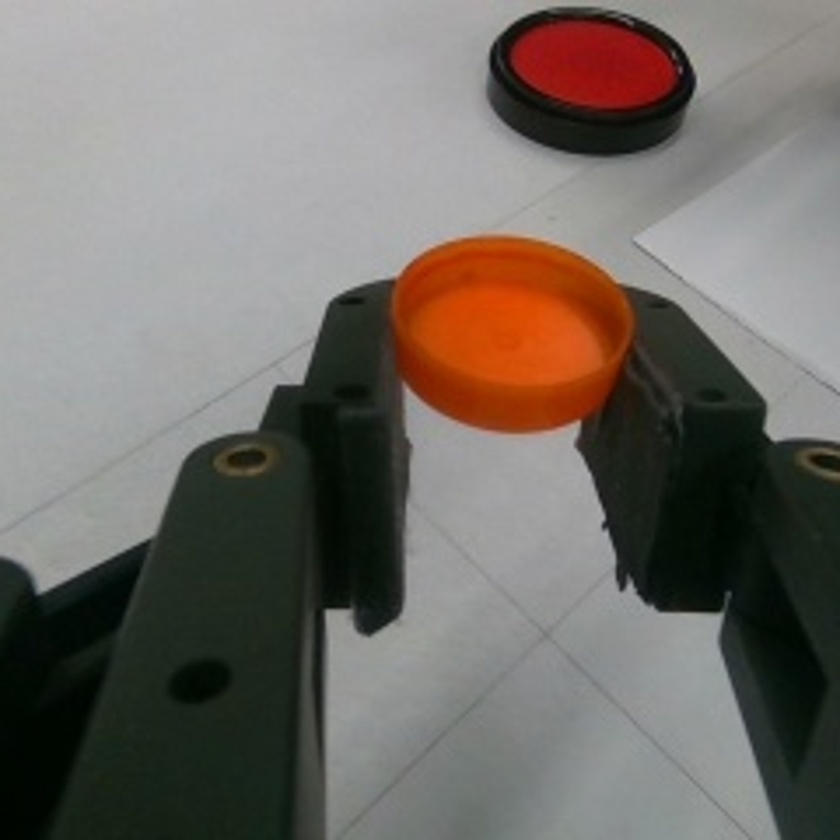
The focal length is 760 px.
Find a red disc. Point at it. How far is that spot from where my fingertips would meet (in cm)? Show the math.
Where the fingertips would meet: pixel (478, 387), depth ≈ 10.8 cm
Red disc: pixel (589, 61), depth ≈ 25.4 cm
Forward = object depth − fingertip depth = 25.4 − 10.8 = 14.6 cm
Right of the fingertips ≈ 4.4 cm
Down from the fingertips ≈ -11.6 cm
Total distance = √(forward² + right² + down²) = √(14.6² + 4.4² + (-11.6)²) = 19.2 cm
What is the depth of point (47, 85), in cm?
25.0
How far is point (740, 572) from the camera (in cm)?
8.3
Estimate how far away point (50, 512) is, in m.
0.16
